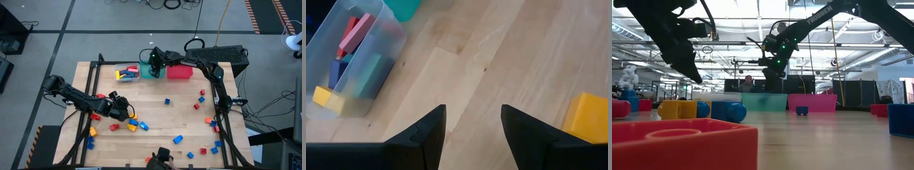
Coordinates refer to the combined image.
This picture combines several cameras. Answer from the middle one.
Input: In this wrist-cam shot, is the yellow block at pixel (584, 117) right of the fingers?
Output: yes
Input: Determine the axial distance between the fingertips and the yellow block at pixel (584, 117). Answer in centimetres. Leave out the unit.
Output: 1.5
